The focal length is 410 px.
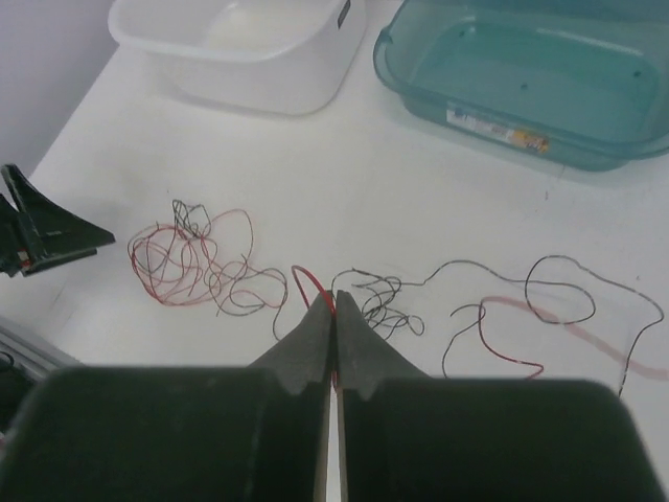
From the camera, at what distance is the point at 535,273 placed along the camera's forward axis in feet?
1.55

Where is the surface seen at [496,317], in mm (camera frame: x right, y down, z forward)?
(177, 72, 463)

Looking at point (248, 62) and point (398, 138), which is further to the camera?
point (398, 138)

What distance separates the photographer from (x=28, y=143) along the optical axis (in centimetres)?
76.4

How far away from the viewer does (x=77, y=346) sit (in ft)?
1.84

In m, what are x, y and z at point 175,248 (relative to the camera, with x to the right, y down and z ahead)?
(-0.238, -0.007, 0.586)

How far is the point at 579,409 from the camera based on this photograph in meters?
0.03

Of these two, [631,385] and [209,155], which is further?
[209,155]

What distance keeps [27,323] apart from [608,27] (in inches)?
35.99

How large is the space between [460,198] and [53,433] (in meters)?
0.53

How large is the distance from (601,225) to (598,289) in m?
0.08

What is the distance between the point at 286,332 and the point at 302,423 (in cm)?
46.8

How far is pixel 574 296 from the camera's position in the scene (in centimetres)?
45.4

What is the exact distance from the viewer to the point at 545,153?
491mm

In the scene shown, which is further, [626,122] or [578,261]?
[626,122]

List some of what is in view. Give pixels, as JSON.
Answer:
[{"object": "thin red cable", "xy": [318, 284]}]

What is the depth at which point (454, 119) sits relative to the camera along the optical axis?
51.9 cm

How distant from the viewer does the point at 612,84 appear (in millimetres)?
533
